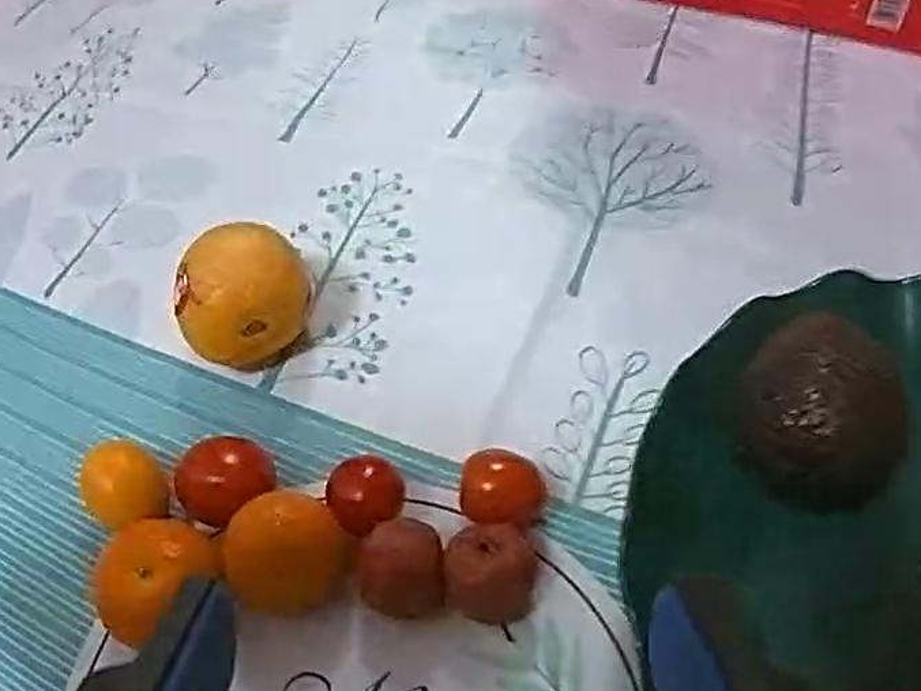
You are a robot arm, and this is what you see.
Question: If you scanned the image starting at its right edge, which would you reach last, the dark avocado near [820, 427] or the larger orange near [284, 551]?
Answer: the larger orange

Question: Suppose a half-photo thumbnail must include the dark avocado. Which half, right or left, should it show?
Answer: right

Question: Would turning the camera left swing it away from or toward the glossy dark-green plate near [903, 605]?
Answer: away from

